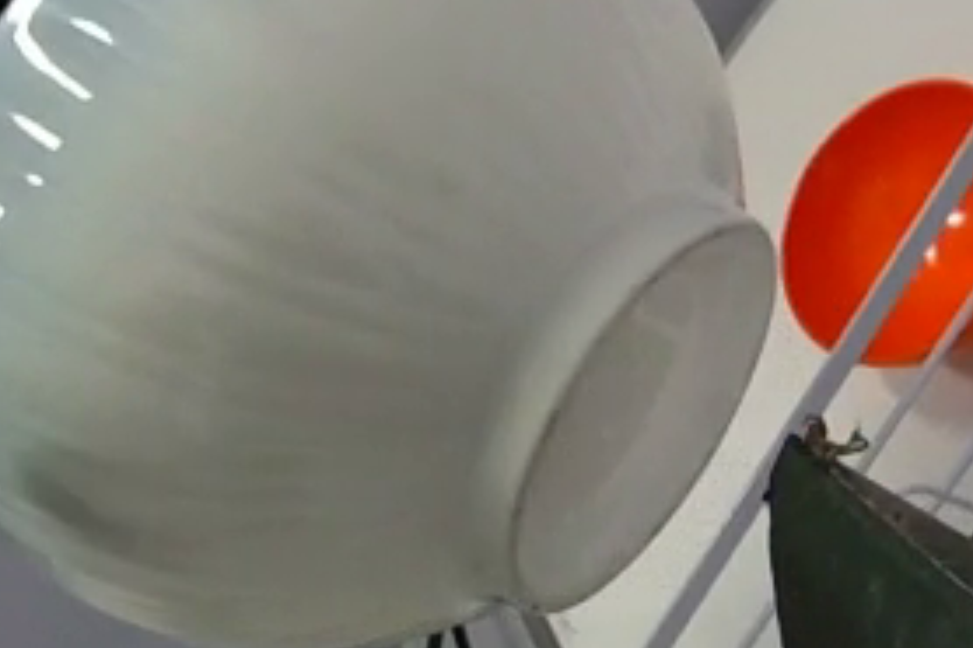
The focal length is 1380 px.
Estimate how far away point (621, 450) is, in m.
0.165
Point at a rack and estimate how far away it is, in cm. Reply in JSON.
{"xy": [964, 443], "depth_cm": 52.3}
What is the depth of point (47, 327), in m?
0.143
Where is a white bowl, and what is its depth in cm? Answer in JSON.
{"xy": [341, 302], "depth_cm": 14.1}
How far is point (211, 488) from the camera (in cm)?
14.6
